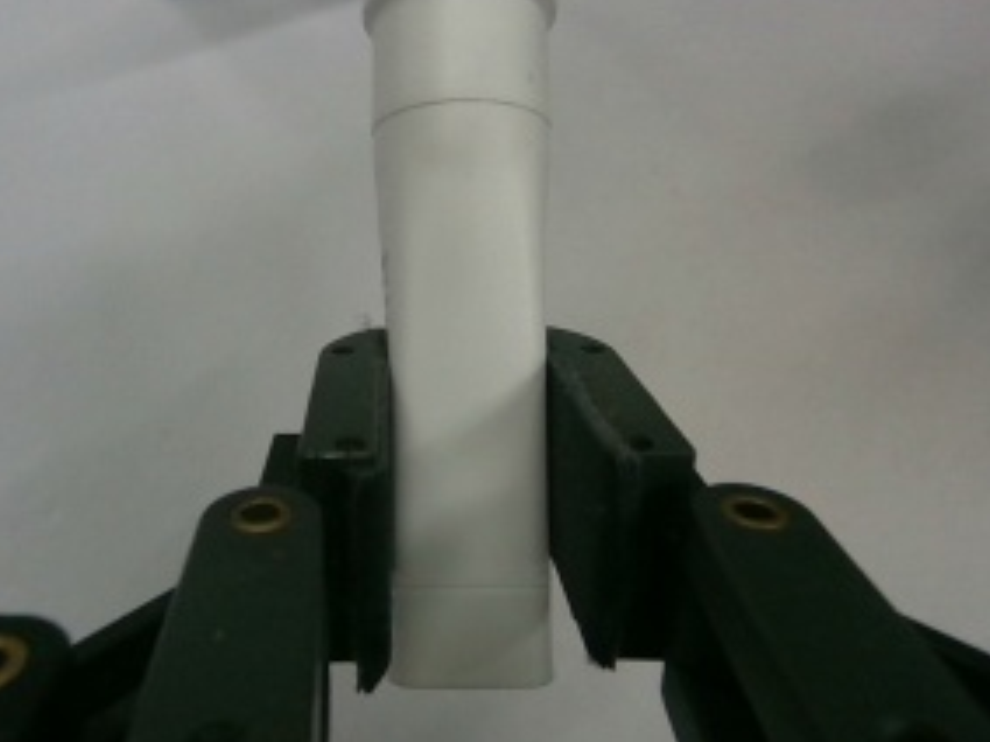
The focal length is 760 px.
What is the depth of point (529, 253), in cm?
8.5
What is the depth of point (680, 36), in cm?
28.0
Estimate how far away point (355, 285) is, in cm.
18.5
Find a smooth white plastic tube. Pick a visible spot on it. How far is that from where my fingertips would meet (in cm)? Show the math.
Where the fingertips would meet: pixel (467, 383), depth ≈ 11.2 cm
Smooth white plastic tube: pixel (463, 271), depth ≈ 8.3 cm
Forward = object depth − fingertip depth = 8.3 − 11.2 = -2.9 cm
Right of the fingertips ≈ -0.3 cm
Down from the fingertips ≈ -1.4 cm
Distance = √(forward² + right² + down²) = √((-2.9)² + (-0.3)² + (-1.4)²) = 3.2 cm
